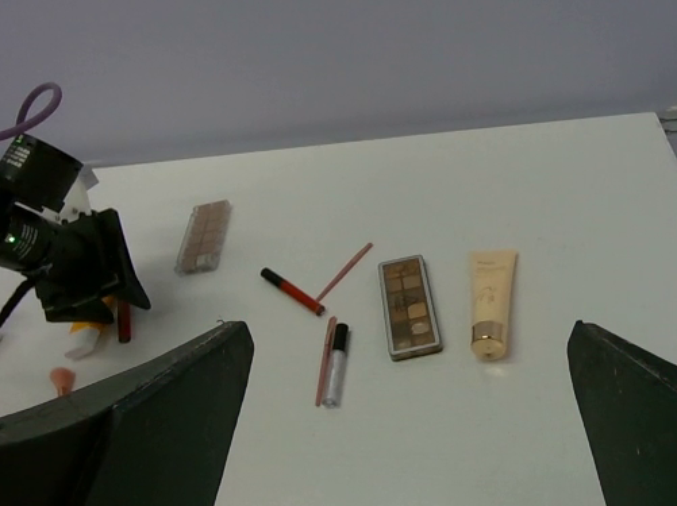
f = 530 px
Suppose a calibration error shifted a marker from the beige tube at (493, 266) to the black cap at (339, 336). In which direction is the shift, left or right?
left

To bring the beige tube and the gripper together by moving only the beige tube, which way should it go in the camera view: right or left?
left

